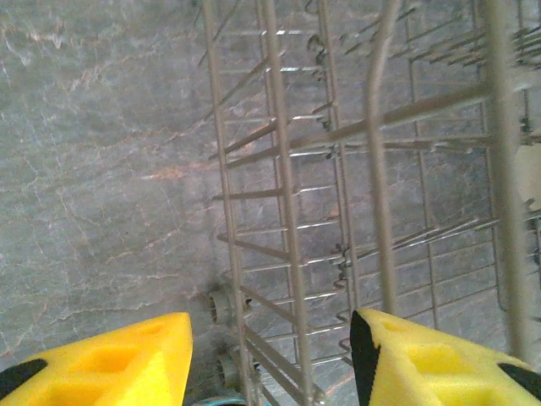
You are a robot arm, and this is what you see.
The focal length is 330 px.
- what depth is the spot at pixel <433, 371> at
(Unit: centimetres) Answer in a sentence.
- The camera sees the spot at pixel <433, 371> at a depth of 7.1 cm.
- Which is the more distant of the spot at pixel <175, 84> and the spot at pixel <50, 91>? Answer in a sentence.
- Comparing how far the spot at pixel <175, 84> and the spot at pixel <50, 91> are from the camera, the farther is the spot at pixel <175, 84>.
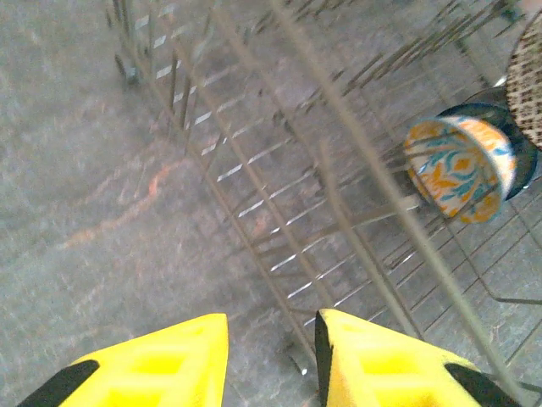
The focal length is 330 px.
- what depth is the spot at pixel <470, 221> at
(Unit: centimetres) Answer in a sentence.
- The camera sees the spot at pixel <470, 221> at a depth of 35.9 cm.
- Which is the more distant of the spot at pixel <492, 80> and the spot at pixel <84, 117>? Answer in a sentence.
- Comparing how far the spot at pixel <492, 80> and the spot at pixel <84, 117> are from the camera, the farther is the spot at pixel <492, 80>.
